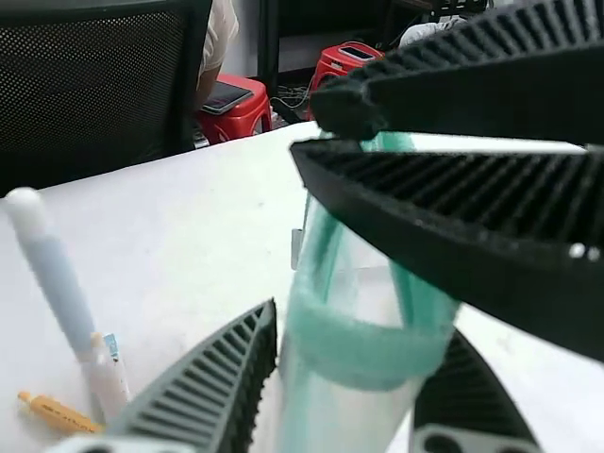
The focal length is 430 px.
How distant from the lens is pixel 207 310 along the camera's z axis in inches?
13.08

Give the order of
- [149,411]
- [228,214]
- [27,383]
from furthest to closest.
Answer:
1. [228,214]
2. [27,383]
3. [149,411]

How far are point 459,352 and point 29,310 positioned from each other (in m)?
0.340

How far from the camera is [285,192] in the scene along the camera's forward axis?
44.8cm

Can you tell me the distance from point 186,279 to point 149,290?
3.0 cm

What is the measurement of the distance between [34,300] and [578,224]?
14.66 inches

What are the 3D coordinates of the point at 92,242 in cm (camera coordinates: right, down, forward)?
(-19.1, 0.8, 38.9)

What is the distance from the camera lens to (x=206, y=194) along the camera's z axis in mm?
445

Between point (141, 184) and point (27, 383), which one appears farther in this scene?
point (141, 184)

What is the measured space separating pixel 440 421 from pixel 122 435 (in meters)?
0.062

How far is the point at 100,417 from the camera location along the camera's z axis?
270 mm

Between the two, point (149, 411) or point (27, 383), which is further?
point (27, 383)

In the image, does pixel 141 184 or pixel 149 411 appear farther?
pixel 141 184

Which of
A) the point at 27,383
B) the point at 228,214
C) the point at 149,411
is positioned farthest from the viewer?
the point at 228,214

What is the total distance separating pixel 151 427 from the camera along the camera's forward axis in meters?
0.081

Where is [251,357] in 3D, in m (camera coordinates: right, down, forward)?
(-0.013, 0.031, 0.106)

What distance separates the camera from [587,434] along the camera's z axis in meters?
0.260

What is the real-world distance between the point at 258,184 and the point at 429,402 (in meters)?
0.385

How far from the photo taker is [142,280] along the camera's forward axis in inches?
13.95

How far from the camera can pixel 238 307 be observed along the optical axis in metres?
0.335

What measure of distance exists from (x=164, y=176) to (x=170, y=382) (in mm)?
410

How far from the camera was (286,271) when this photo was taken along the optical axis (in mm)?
366

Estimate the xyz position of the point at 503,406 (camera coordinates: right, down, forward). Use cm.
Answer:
(4.0, 3.4, 8.5)
